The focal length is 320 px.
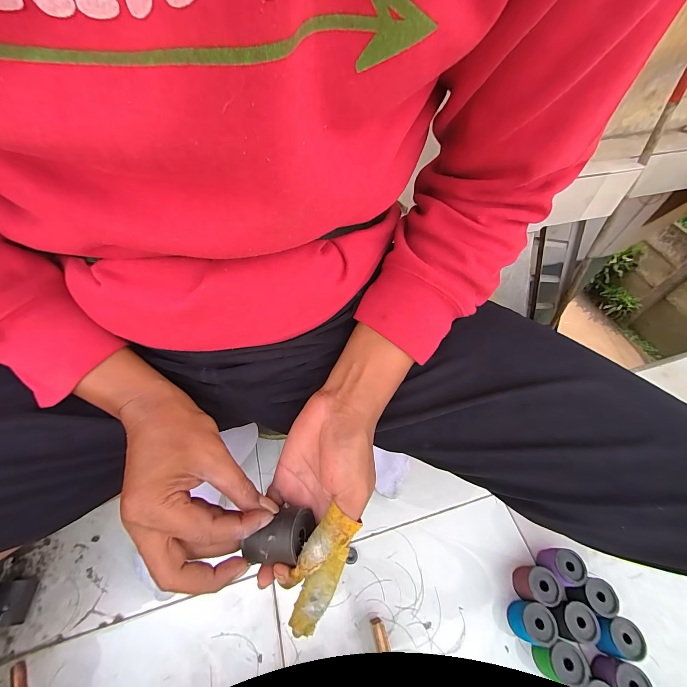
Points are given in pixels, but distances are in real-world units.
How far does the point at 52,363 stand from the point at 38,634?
1.476 feet

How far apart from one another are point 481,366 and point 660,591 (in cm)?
53.8

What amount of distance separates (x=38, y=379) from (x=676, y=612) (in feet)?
2.84

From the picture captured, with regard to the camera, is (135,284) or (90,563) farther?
(90,563)

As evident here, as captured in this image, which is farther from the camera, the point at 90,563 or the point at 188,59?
the point at 90,563

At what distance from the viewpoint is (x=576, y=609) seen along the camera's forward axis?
0.44m

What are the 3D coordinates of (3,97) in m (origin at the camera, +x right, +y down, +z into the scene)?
(-0.136, -0.098, 0.127)

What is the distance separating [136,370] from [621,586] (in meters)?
0.72

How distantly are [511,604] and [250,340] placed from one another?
21.64 inches

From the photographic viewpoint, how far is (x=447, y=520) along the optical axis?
1.739ft

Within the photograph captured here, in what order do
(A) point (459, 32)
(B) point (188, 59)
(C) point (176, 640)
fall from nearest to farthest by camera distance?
1. (B) point (188, 59)
2. (A) point (459, 32)
3. (C) point (176, 640)

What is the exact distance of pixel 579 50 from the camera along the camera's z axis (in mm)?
169

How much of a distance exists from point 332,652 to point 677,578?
538mm

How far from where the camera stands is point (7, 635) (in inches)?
16.80

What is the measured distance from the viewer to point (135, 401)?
0.26 meters

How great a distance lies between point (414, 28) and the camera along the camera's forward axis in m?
0.14

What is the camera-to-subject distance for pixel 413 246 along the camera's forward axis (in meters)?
0.30

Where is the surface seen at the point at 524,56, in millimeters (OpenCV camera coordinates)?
(104, -165, 182)

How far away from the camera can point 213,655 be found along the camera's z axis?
42.3 centimetres

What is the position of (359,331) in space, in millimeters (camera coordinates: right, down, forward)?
(15, -12, 306)

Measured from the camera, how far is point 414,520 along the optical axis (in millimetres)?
528

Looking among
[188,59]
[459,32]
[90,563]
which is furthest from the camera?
[90,563]

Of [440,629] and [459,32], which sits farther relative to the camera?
[440,629]
